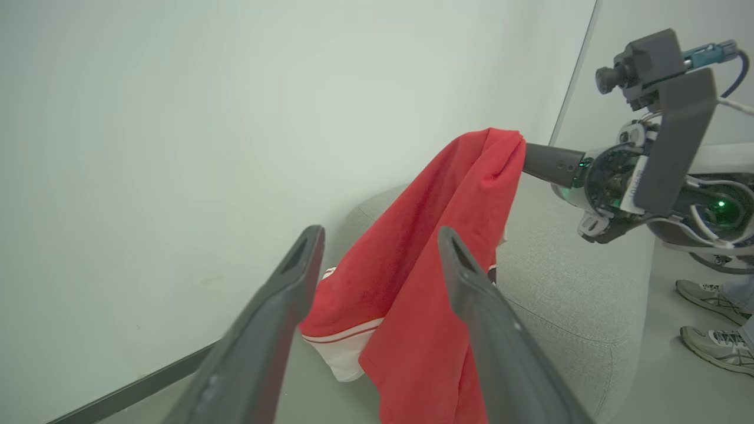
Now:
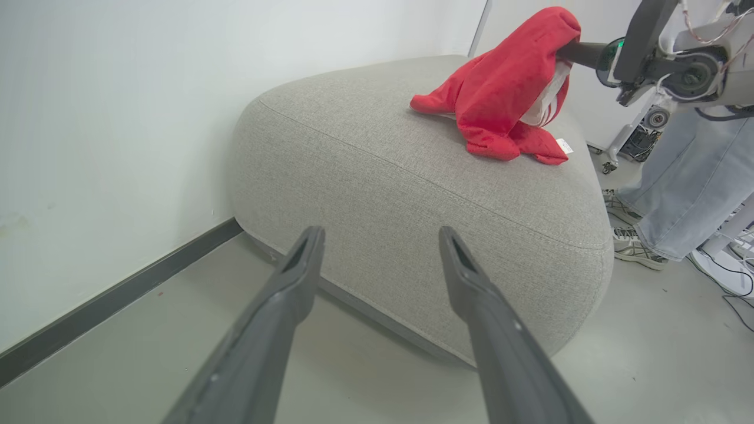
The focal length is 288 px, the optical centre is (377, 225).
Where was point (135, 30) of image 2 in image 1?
[293, 171]
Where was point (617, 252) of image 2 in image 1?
[718, 359]
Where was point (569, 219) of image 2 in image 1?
[581, 314]
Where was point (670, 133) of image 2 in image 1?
out of view
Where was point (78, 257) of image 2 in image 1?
[235, 298]
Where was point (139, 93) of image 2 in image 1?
[289, 204]
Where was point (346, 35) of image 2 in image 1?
[424, 152]
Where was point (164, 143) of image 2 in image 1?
[296, 231]
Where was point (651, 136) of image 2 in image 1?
out of view
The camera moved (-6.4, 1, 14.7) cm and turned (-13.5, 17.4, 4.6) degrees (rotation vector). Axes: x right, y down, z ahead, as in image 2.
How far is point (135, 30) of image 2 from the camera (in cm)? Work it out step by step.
Same point in image 1: (293, 171)
Lens distortion: too large to triangulate
Depth ≈ 29.6 cm
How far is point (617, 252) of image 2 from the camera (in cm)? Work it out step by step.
Same point in image 1: (718, 359)
Lens distortion: too large to triangulate
Depth ≈ 86.1 cm
